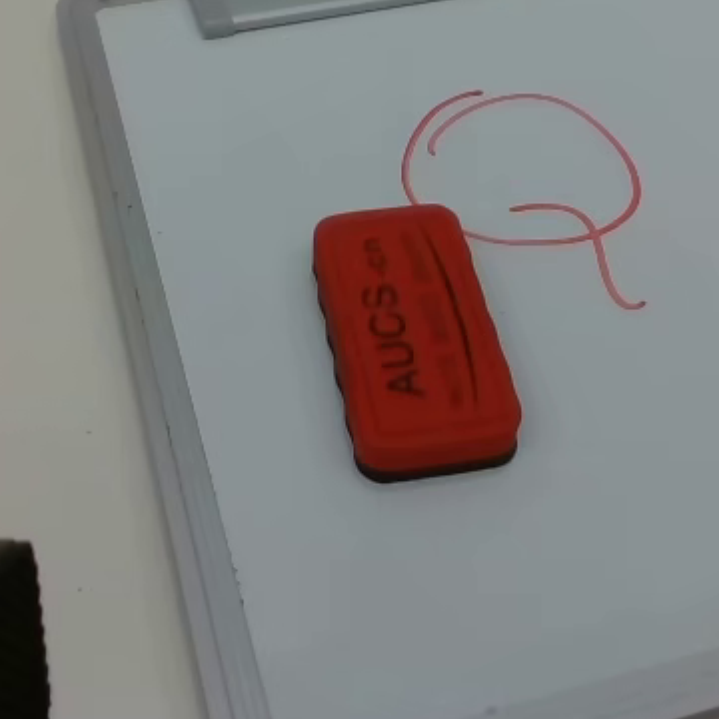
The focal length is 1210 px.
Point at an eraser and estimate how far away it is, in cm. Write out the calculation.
Pixel: (414, 340)
Edge pixels: (333, 358), (491, 323)
Apparent size = √((491 − 333)² + (358 − 323)²) = 162 px
Real size ≈ 5.9 cm
Distance = focal length × real size ÷ apparent size = 1210 × 5.9 ÷ 162 = 44.1 cm
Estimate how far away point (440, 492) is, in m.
0.42
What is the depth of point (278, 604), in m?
0.39
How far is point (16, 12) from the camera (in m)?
0.57
